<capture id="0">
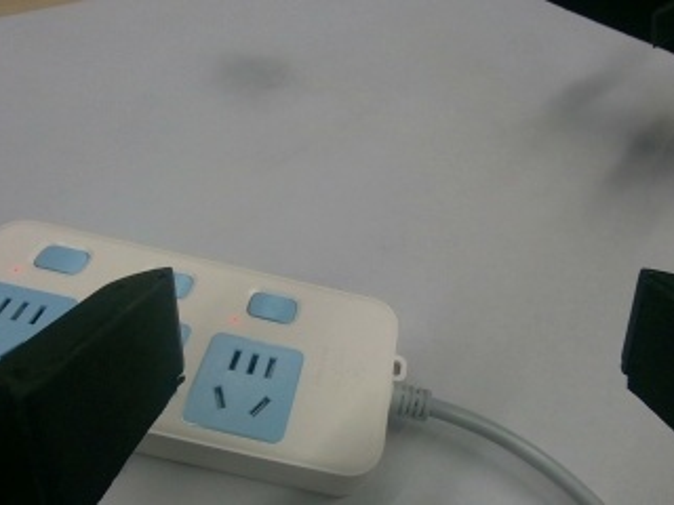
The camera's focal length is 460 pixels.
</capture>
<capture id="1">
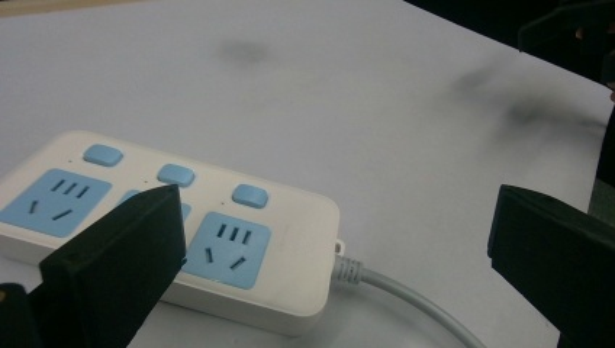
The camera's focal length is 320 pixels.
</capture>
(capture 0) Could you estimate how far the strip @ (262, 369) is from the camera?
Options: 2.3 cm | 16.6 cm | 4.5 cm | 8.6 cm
16.6 cm

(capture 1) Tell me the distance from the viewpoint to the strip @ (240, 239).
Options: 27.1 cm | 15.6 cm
15.6 cm

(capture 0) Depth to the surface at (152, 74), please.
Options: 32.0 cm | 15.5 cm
32.0 cm

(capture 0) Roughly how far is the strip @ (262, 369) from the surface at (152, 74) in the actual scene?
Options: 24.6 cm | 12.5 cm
24.6 cm

